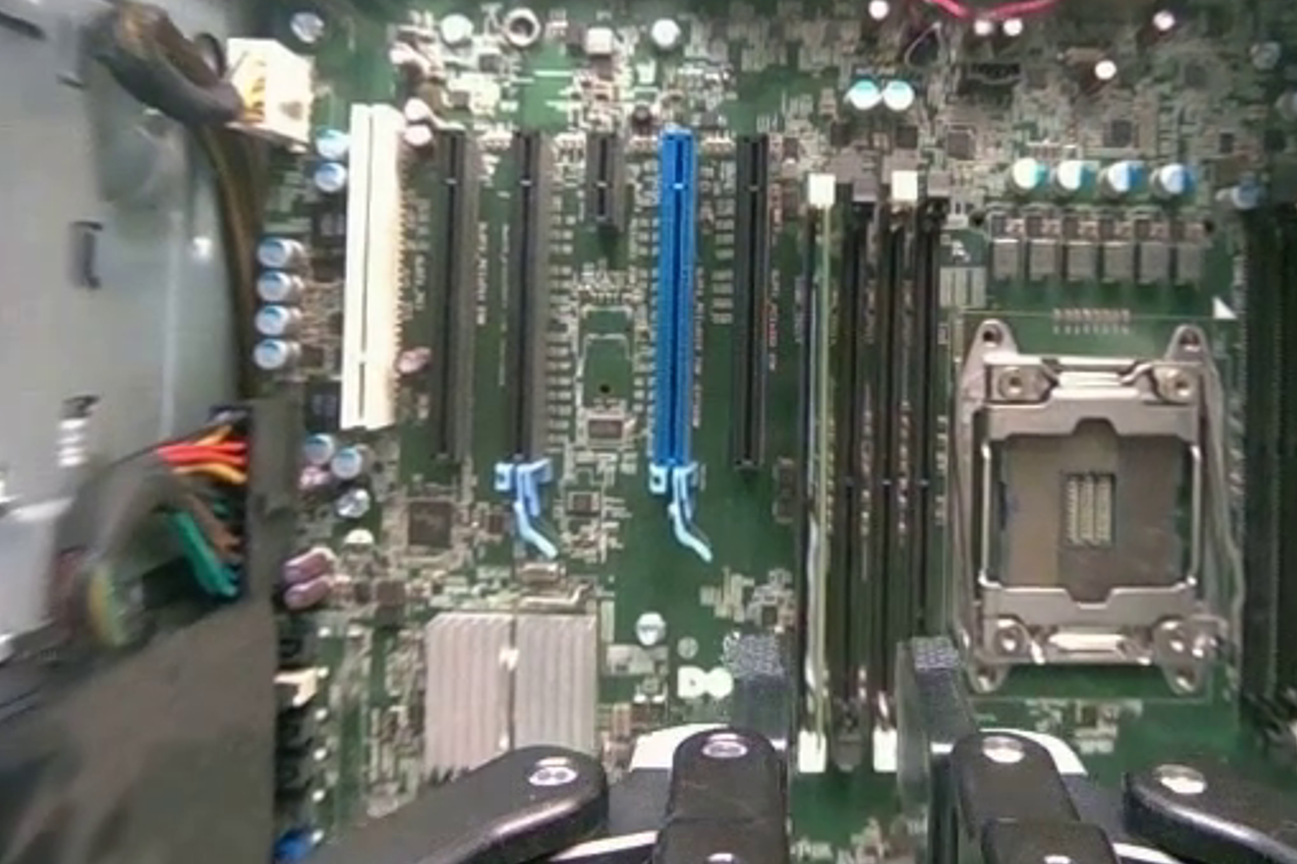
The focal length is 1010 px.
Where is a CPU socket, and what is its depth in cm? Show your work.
Position in the image: (1081, 480)
Edge pixels: (1083, 663), (1089, 357)
Size in the image = sqrt((1089 - 1083)**2 + (663 - 357)**2) = 306 px
True size ~ 8.4 cm
Distance = focal length * true size / size in the image = 1010 * 8.4 / 306 = 27.7 cm
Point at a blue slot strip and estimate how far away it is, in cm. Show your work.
Position in the image: (673, 472)
Edge pixels: (665, 131), (681, 543)
Size in the image = sqrt((681 - 665)**2 + (543 - 131)**2) = 412 px
True size ~ 11.0 cm
Distance = focal length * true size / size in the image = 1010 * 11.0 / 412 = 27.0 cm
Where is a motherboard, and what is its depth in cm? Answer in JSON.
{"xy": [826, 319], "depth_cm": 27.7}
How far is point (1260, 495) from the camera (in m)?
0.279
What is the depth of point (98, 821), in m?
0.185
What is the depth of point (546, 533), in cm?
27.6
